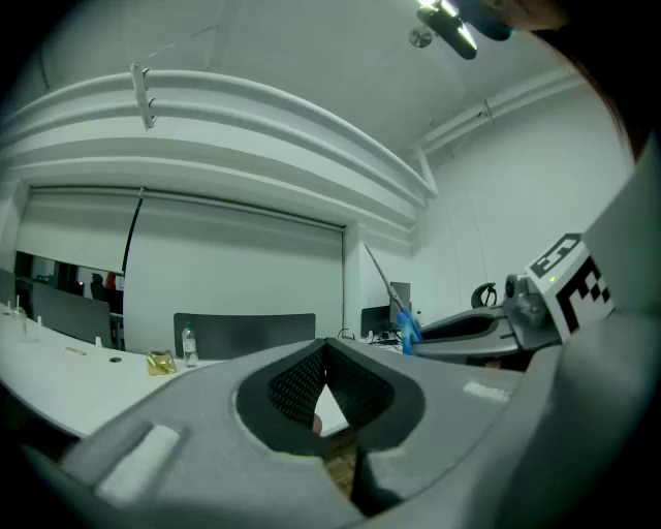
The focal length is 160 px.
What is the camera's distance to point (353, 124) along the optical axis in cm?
147.3

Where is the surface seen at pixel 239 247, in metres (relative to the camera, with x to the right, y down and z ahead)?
(-0.658, -0.111, 1.056)

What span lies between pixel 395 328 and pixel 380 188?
1450mm

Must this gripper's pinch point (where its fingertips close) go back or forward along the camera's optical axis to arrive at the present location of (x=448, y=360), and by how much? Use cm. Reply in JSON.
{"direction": "back", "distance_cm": 1.9}

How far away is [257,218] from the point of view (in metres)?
1.16

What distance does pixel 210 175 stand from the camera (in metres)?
0.81

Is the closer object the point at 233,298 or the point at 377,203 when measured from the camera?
the point at 233,298

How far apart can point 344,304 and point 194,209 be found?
1.49m

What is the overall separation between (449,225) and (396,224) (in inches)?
27.39

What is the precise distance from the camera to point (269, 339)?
821 millimetres

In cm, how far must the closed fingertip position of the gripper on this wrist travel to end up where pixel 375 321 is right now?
133.0

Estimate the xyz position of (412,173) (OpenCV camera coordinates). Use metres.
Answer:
(0.682, -0.725, 1.070)

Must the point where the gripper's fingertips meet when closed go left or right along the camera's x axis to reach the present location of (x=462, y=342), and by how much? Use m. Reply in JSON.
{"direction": "right", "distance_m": 0.099}

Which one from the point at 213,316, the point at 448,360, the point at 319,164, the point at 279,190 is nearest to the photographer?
the point at 448,360

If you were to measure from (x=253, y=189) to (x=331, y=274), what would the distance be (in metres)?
0.95

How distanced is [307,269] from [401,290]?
84.0 cm

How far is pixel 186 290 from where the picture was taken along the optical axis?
819 mm

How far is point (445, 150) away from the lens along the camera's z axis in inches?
64.37

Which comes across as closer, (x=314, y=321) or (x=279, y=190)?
(x=314, y=321)

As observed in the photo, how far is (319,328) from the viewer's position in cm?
128.6

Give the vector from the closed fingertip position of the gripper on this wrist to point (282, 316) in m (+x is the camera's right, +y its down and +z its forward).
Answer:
(-0.282, 0.272, 0.775)

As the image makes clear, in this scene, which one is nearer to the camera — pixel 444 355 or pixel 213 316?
pixel 444 355

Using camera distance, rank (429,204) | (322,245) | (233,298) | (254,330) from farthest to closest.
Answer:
(429,204) → (322,245) → (233,298) → (254,330)

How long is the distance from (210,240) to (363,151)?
1.80m

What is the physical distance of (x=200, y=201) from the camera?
919 millimetres

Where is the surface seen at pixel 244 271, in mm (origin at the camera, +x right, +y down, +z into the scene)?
(-611, 64, 1052)

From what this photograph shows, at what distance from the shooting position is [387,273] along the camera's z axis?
1625 mm
